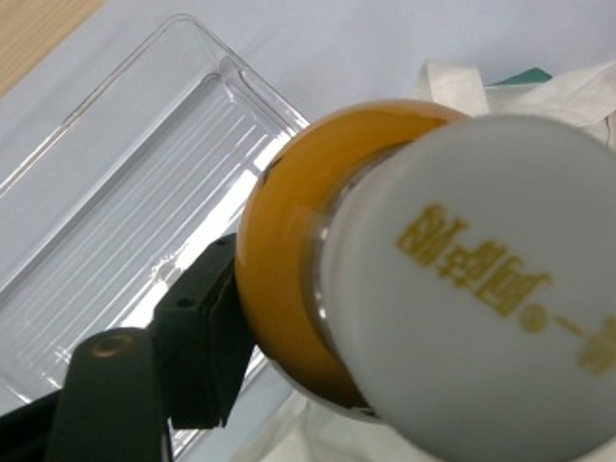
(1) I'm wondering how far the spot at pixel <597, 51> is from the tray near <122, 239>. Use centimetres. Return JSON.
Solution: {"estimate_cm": 37.8}
